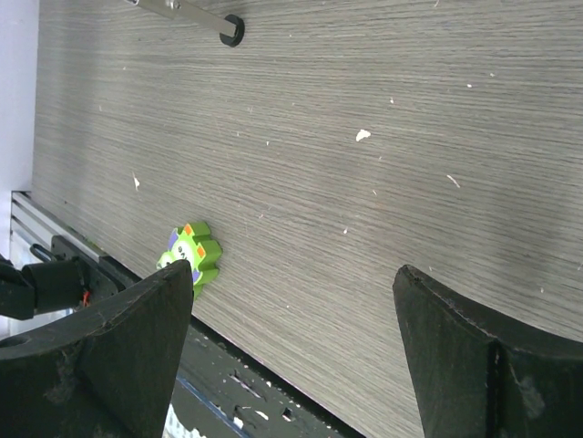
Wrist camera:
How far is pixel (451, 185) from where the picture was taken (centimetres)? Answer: 21.5
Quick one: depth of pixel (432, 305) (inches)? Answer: 4.2
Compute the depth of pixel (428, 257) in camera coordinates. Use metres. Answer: 0.225
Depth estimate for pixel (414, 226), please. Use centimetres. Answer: 23.0
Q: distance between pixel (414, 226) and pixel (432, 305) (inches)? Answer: 5.1
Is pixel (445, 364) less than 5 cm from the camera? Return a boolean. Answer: False
